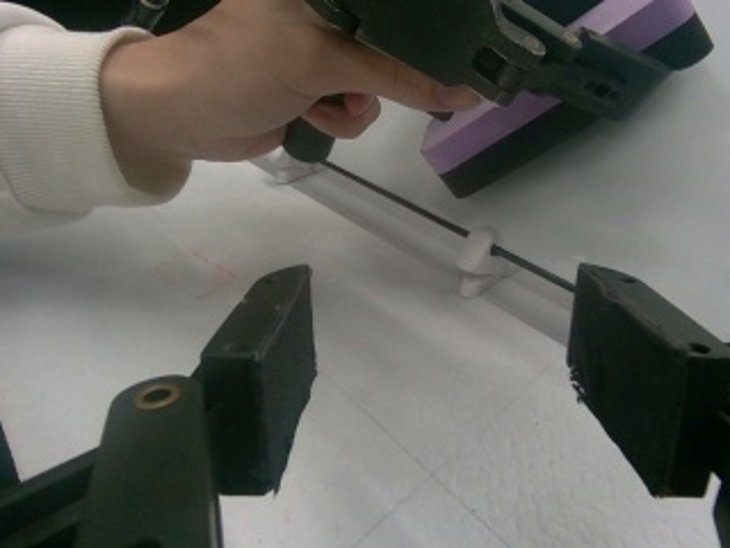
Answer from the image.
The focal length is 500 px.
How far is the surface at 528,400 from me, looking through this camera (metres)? 0.197
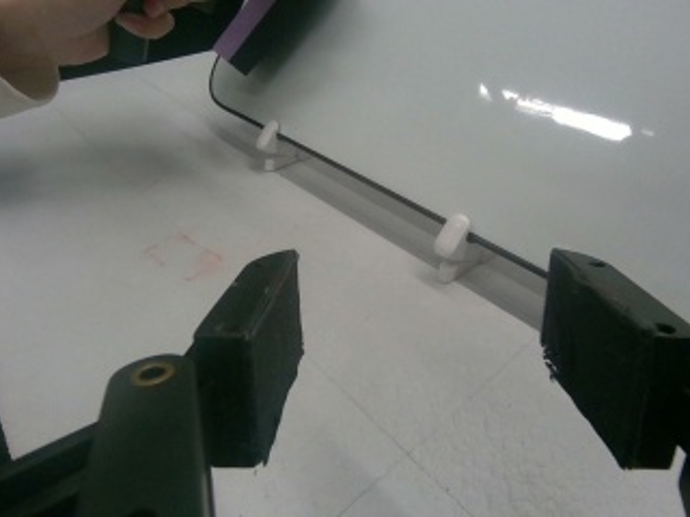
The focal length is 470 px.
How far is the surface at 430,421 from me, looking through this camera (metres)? 0.182
